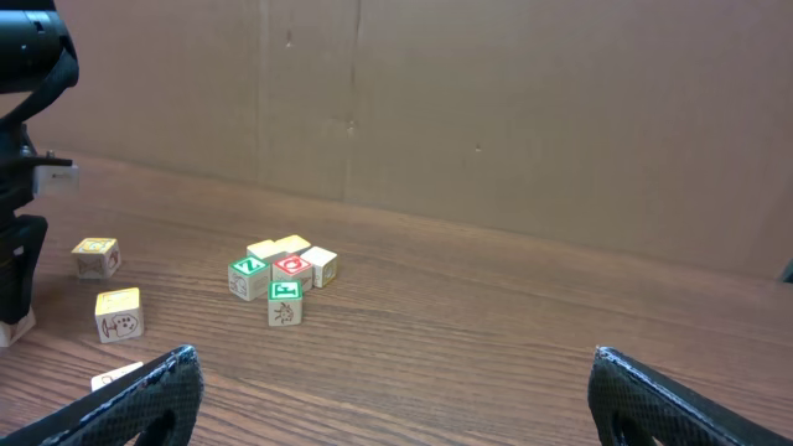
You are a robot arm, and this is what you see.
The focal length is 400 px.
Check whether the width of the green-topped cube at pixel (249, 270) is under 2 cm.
no
